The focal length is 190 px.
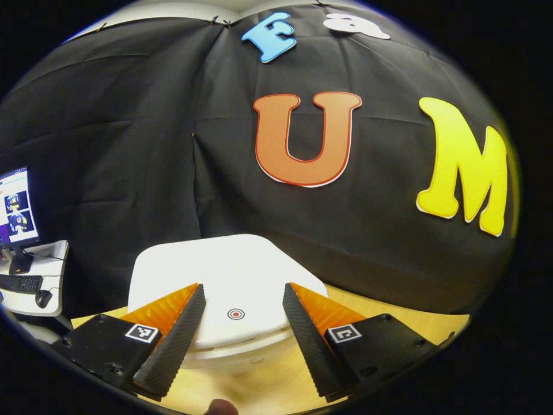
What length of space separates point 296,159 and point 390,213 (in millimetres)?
263

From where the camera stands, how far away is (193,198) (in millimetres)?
664

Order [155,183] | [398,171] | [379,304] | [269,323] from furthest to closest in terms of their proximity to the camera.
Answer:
1. [155,183]
2. [379,304]
3. [398,171]
4. [269,323]

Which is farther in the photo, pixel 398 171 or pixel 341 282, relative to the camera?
pixel 341 282

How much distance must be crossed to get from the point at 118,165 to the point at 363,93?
0.792 m

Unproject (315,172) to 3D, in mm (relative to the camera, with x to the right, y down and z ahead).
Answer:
(94, -95, 423)

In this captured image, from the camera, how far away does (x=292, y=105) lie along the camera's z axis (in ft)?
1.360

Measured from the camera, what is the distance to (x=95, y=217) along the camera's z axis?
1.508ft

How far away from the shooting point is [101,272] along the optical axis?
1.674ft

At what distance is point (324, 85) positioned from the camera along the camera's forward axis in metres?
0.361

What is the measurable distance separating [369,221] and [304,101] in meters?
0.365

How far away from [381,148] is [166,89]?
28.18 inches

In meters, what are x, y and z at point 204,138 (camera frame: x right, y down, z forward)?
(-0.246, -0.279, 0.571)

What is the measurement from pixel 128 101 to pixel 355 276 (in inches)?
38.63

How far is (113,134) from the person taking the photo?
406 mm

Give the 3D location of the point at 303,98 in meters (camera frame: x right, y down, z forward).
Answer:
(0.081, -0.316, 0.396)

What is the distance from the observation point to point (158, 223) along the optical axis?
61.7 centimetres

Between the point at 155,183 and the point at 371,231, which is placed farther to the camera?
the point at 155,183

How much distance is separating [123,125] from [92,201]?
0.351m

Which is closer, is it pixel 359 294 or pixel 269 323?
pixel 269 323

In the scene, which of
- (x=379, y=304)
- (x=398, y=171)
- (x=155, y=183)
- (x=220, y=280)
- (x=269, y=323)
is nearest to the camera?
(x=269, y=323)

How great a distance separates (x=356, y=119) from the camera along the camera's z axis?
34.5 cm

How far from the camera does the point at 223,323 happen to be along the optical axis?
0.388ft
